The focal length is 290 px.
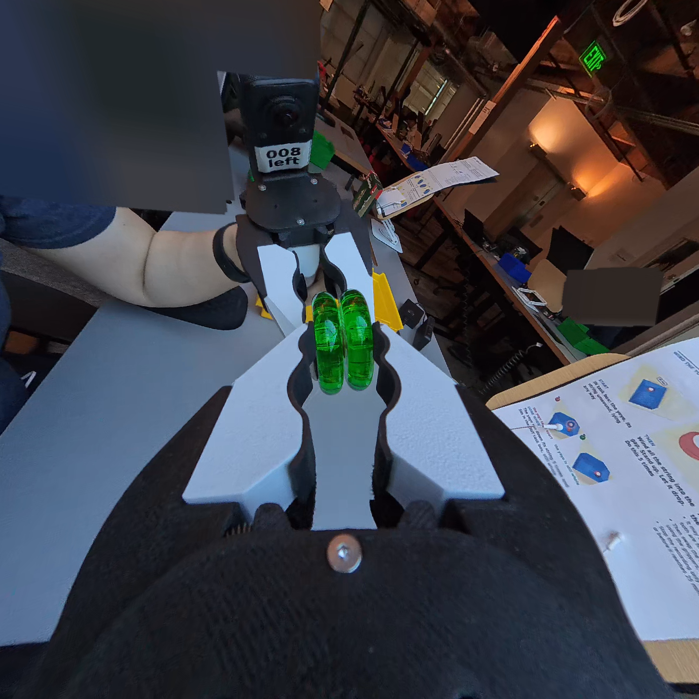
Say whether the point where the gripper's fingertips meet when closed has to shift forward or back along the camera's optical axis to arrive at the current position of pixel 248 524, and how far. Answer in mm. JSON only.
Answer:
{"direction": "back", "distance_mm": 87}

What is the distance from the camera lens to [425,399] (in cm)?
8.7

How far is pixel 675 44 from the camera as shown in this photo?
3.05 metres

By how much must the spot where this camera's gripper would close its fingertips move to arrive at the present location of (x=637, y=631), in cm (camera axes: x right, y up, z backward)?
(29.8, -30.3, -14.9)

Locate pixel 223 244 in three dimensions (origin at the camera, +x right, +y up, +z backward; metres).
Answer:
(-0.147, 0.122, -0.342)

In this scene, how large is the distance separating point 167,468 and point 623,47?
6.79 metres

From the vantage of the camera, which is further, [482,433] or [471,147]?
[471,147]

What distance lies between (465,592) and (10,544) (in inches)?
14.89

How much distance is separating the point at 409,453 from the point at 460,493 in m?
0.01

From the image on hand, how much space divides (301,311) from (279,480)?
14.0cm

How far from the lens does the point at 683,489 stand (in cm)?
33.0

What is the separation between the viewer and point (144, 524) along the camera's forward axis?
0.190 feet

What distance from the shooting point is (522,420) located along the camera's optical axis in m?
0.47

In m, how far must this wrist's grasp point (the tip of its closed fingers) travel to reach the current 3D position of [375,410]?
0.44

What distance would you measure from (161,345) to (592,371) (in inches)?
25.37

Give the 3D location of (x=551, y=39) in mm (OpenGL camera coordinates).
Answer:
(2671, 4101, -3880)

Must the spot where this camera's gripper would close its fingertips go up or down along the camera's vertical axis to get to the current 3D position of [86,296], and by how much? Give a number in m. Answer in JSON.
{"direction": "up", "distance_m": 0.200}

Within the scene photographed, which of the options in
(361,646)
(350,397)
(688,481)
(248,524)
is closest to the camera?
(361,646)

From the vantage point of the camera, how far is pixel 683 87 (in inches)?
155.86

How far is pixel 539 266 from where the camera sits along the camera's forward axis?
2.04m

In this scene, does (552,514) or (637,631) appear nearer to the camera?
(552,514)

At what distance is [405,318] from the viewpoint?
0.86 metres

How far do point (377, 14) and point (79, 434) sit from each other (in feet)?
23.84

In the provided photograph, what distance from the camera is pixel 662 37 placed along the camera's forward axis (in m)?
3.74

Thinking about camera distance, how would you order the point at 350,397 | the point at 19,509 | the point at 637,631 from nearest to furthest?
the point at 19,509 → the point at 637,631 → the point at 350,397

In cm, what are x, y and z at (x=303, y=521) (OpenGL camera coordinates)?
(-5.8, -21.4, -36.5)

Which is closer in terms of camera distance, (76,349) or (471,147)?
(76,349)
